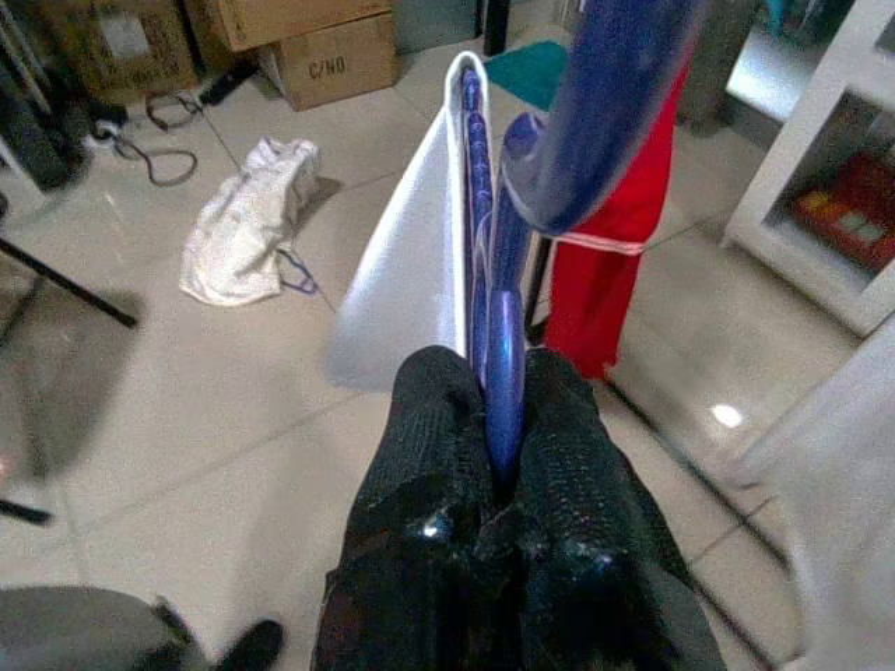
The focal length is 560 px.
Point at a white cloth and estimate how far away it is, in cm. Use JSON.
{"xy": [228, 269], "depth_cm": 119.6}
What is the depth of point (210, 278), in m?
1.200
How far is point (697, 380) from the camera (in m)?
1.102
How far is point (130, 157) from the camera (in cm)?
148.8
